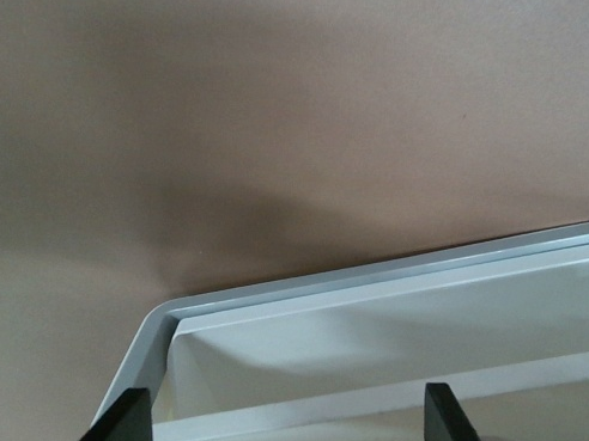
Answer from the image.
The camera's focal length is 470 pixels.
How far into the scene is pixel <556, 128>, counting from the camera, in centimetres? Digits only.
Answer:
20.9
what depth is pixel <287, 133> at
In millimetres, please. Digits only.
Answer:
220
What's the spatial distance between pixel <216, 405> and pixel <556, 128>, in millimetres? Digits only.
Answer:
227
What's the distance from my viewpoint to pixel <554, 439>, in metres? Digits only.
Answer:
0.174
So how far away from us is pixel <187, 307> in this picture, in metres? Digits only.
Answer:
0.255
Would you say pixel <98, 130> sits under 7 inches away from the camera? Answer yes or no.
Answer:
no
